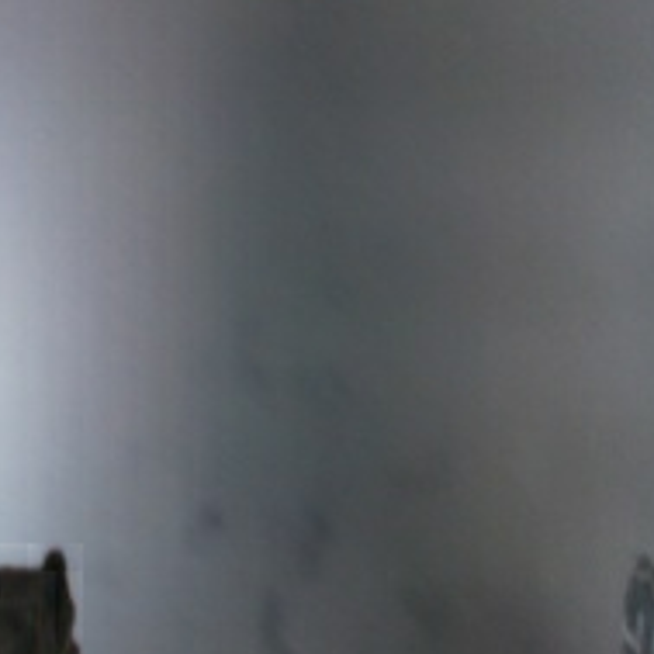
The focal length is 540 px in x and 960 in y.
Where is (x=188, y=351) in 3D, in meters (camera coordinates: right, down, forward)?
(-0.047, 0.005, 0.185)

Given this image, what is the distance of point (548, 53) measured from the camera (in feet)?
0.544

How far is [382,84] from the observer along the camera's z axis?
0.167 metres

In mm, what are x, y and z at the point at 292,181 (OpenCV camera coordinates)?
(-11, -26, 173)

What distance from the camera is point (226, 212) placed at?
176 mm

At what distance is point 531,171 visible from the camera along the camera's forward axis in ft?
0.566

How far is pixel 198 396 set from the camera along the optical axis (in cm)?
18.8

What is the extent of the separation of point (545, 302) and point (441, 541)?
0.059 m

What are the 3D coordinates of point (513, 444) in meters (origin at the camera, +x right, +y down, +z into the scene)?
(0.064, 0.023, 0.190)

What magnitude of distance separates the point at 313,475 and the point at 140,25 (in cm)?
10.1

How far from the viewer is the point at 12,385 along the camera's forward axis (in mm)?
188

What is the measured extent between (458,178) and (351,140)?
1.35 inches

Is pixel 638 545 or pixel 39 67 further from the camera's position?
pixel 638 545

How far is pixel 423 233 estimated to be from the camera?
0.176m

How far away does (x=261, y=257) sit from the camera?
17.8cm

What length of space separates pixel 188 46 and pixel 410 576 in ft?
0.418

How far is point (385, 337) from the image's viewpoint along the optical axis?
18.3 centimetres

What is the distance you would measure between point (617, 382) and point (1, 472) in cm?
21.4

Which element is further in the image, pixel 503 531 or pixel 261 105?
pixel 503 531

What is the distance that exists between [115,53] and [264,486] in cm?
9.4
